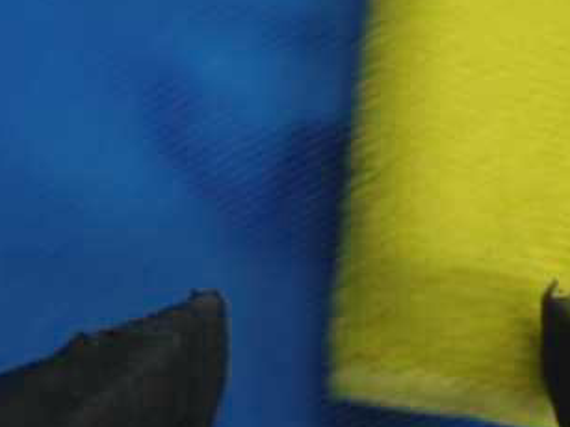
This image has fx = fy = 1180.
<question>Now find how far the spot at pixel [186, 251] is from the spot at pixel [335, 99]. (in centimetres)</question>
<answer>3.2</answer>
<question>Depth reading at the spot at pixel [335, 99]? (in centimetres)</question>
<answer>18.2</answer>
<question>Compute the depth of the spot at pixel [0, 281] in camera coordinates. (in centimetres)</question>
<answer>17.5</answer>
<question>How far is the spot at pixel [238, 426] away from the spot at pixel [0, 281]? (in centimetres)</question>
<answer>4.1</answer>
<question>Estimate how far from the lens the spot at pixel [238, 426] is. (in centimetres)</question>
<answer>17.2</answer>
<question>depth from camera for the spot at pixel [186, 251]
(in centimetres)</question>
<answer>17.7</answer>
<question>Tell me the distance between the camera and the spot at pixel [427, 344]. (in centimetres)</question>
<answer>16.2</answer>
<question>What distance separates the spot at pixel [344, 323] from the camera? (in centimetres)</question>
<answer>16.8</answer>
